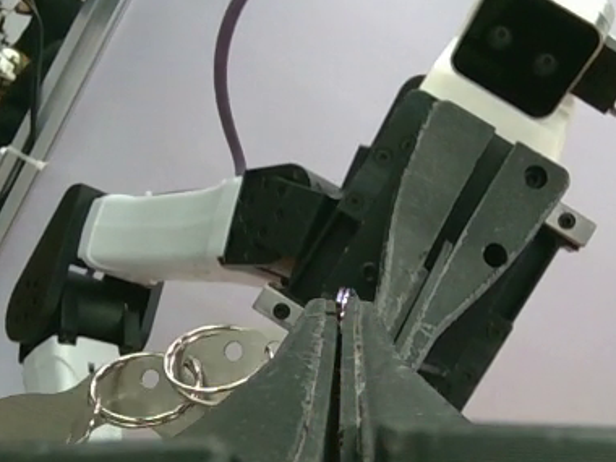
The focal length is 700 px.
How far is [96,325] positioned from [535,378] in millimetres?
448

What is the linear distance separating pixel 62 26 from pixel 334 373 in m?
0.643

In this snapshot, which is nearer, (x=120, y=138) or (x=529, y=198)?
(x=529, y=198)

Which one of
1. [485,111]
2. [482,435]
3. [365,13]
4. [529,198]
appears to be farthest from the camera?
[365,13]

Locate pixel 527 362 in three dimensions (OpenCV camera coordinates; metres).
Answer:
(0.229, 0.136, 0.710)

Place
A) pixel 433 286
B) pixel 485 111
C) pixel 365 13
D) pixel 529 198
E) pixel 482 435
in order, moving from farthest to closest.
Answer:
pixel 365 13
pixel 485 111
pixel 529 198
pixel 433 286
pixel 482 435

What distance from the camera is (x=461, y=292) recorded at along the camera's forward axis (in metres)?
0.193

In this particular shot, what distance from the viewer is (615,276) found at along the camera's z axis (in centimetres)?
70.0

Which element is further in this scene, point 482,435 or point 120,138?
point 120,138

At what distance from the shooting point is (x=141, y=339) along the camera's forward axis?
53.7cm

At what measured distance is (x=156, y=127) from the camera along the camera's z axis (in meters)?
0.680

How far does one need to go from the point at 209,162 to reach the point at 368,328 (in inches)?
22.65

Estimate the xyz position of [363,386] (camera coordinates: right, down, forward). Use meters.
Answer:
(0.008, 0.022, 0.096)

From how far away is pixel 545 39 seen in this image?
22.7 cm

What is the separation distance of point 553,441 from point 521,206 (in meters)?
0.188

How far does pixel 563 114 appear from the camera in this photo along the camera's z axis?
0.803 feet

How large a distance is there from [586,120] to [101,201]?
18.43 inches

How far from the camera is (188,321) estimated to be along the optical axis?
69.7 centimetres

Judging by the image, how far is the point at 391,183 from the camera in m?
0.228

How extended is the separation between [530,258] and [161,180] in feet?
1.649

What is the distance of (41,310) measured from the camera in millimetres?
495

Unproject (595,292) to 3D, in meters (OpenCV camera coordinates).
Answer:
(0.298, 0.064, 0.703)
